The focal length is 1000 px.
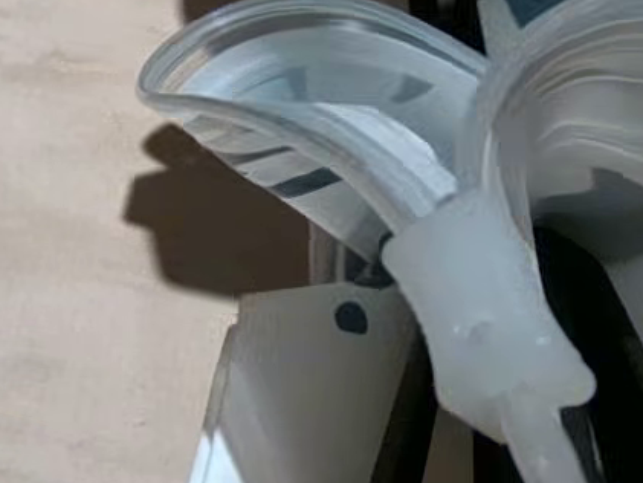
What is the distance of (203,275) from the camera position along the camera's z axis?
262 mm

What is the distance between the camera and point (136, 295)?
0.837 ft

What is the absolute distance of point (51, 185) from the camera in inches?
10.75

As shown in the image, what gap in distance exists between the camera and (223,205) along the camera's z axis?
0.916 feet

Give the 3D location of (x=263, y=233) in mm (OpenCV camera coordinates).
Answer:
(-15, -2, 275)

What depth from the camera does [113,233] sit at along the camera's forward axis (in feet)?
0.874

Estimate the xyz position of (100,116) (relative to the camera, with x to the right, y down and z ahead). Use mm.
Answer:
(-61, -35, 292)

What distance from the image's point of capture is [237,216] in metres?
0.278

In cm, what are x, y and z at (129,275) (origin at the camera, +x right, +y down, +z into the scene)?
(-4.8, 0.9, 25.8)

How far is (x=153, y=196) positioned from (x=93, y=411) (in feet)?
0.223

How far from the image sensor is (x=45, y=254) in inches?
10.16

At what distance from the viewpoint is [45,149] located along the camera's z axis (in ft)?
0.920

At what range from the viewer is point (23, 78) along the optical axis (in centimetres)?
29.6
